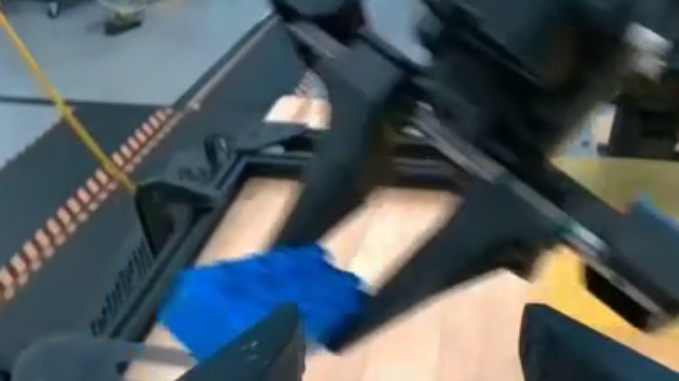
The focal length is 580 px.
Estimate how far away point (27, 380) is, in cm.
29.0
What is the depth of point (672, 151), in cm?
48.5
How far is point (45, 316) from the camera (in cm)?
157.9
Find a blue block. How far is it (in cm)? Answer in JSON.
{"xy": [231, 291], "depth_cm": 15.4}
